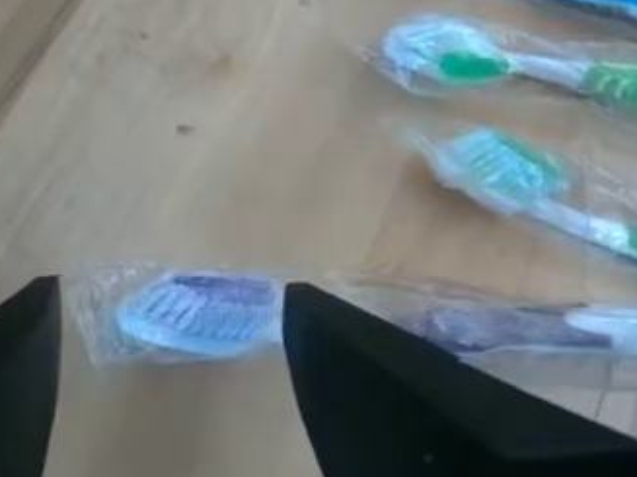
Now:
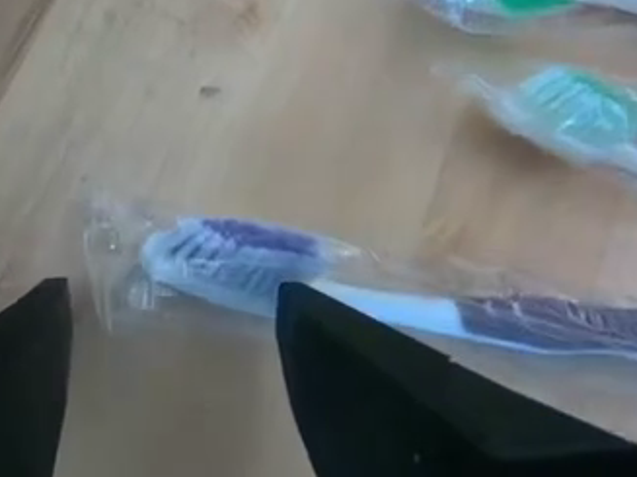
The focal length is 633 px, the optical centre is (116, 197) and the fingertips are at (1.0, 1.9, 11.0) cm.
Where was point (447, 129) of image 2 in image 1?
[393, 177]
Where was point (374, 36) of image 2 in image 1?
[334, 91]
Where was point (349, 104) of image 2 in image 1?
[299, 148]
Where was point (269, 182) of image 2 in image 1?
[230, 211]
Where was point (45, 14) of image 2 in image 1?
[44, 53]
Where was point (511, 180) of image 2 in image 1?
[446, 223]
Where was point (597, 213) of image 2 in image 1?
[519, 257]
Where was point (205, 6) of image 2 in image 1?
[185, 55]
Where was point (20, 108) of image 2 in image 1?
[17, 133]
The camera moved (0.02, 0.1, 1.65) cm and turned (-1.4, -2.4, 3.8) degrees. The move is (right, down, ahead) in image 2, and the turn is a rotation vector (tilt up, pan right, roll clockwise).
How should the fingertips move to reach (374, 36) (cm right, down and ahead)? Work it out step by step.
Match in image 1: (334, 91)
Lens distortion: small
Corrected for the turn = (334, 91) rotated by (1.4, 2.4, -3.8) degrees = (357, 58)
Shift in y = 58 − 36 = 22 px
Pixels from centre = 58 − 197 = -139 px
Depth = (focal length × move down − pixels from centre × move ahead) / shift = (633 × 0.1 − (-139) × 1.65) / 22 = (63.3 − (-229.35)) / 22 = 292.65 / 22 = 13.3 cm
Right of the camera = (x − centre x) × depth / focal length = (374 − 116) × 13.3 / 633 = 5.4 cm
Down from the camera = (y − centre y) × depth / focal length = (36 − 197) × 13.3 / 633 = -3.4 cm
From the fingertips = (right, down, depth) − fingertips = (5.4, -3.4, 13.3) − (1.0, 1.9, 11.0) = (4.4, -5.3, 2.3) cm
Is that point where the fingertips would close? no
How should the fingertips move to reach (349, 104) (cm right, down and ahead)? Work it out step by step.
Match in image 1: (299, 148)
Lens distortion: small
Corrected for the turn = (299, 148) rotated by (1.4, 2.4, -3.8) degrees = (324, 119)
Shift in x = 324 − 349 = -25 px
Pixels from centre = 324 − 116 = 208 px
Depth = (focal length × move right − pixels from centre × move ahead) / shift = (633 × 0.02 − 208 × 1.65) / (-25) = (12.66 − 343.2) / (-25) = -330.54 / (-25) = 13.2 cm
Right of the camera = (x − centre x) × depth / focal length = (349 − 116) × 13.2 / 633 = 4.9 cm
Down from the camera = (y − centre y) × depth / focal length = (104 − 197) × 13.2 / 633 = -1.9 cm
From the fingertips = (right, down, depth) − fingertips = (4.9, -1.9, 13.2) − (1.0, 1.9, 11.0) = (3.9, -3.8, 2.2) cm
Is that point where the fingertips would close? no
